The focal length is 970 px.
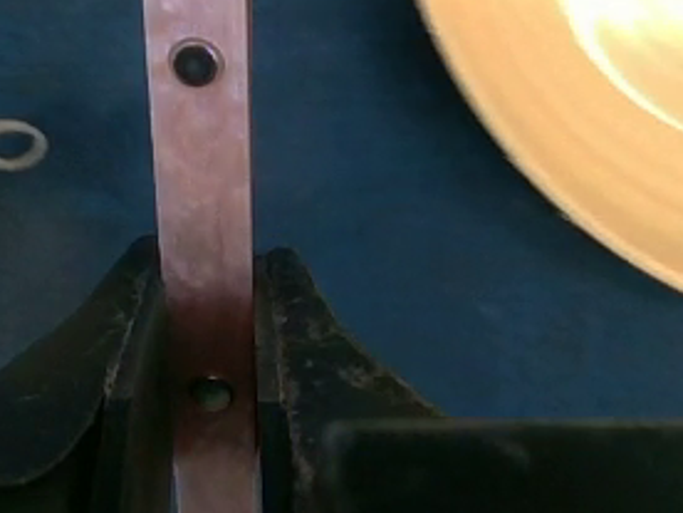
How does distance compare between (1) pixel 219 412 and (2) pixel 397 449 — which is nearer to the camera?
(2) pixel 397 449

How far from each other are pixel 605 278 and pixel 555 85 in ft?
0.146

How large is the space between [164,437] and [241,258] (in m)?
0.024

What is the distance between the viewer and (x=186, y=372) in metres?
0.122

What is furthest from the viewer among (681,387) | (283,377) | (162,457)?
(681,387)

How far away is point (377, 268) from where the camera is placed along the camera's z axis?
20.4 cm

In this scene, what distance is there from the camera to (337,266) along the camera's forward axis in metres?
0.202

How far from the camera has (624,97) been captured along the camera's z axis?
197 millimetres

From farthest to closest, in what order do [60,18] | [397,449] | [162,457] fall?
[60,18]
[162,457]
[397,449]

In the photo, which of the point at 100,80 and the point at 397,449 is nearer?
the point at 397,449

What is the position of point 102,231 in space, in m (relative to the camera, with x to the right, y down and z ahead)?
(-0.049, -0.005, 0.194)

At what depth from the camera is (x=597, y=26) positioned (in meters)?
0.194

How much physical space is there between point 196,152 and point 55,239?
9.4 cm

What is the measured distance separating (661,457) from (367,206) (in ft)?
0.543

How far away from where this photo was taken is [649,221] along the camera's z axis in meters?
0.190

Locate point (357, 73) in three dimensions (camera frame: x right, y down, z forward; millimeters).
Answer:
(3, -37, 194)

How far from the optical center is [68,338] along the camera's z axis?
0.103m

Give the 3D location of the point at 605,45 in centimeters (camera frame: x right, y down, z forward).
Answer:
(5.2, -4.2, 19.5)

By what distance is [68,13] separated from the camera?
18.4 centimetres

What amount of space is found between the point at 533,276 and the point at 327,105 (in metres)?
0.056

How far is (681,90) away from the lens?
0.654 ft

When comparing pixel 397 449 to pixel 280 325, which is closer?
pixel 397 449
